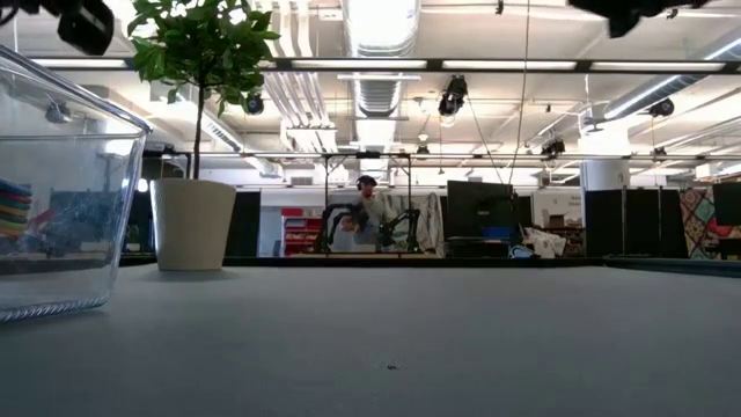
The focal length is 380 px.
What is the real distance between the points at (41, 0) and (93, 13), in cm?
7.7
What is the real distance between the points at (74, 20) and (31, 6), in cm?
4.6
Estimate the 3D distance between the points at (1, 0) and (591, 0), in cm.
63.0
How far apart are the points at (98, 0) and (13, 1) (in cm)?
8.8
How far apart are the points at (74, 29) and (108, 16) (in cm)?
5.3
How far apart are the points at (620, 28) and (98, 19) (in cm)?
65.1
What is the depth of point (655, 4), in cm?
43.8
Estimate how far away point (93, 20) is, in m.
0.437
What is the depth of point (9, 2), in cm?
37.3
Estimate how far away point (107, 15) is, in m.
0.455
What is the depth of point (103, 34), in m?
0.448
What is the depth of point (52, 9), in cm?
39.1
